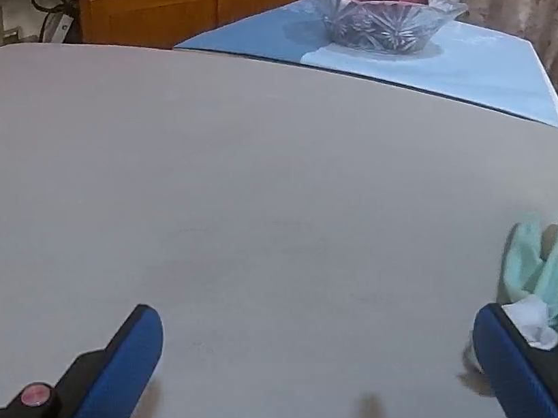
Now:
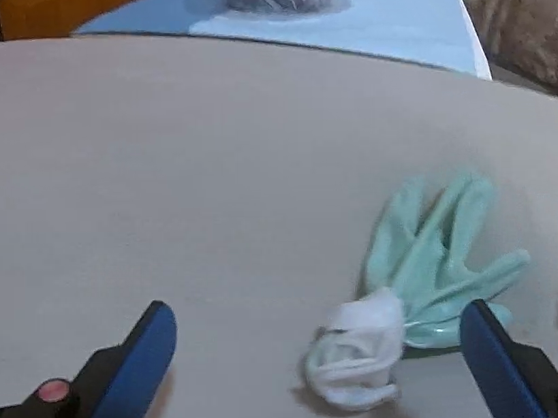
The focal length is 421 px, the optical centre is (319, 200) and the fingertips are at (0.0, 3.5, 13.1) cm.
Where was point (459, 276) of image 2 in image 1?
out of view
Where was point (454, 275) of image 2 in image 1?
out of view
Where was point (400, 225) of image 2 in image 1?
[530, 251]
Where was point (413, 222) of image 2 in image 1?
[538, 249]
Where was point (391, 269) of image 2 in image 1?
[524, 286]
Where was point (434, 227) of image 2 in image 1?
[557, 252]
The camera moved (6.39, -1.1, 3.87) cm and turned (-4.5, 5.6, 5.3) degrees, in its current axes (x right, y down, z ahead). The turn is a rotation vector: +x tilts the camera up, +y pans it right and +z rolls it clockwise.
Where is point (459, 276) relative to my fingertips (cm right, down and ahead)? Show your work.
Match in image 1: out of view, so can't triangulate
Depth ≈ 17.8 cm
Right of the camera ≈ 6.2 cm
Down from the camera ≈ 3.4 cm
Offset = (right, down, depth) - fingertips = (6.2, 3.4, 17.8) - (0.0, 3.5, 13.1) = (6.2, -0.1, 4.7) cm
Between the fingers? no
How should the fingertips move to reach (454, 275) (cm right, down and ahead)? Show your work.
Match in image 1: out of view, so can't triangulate
Depth ≈ 17.7 cm
Right of the camera ≈ 6.0 cm
Down from the camera ≈ 3.3 cm
Offset = (right, down, depth) - fingertips = (6.0, 3.3, 17.7) - (0.0, 3.5, 13.1) = (6.0, -0.2, 4.6) cm
Between the fingers? no
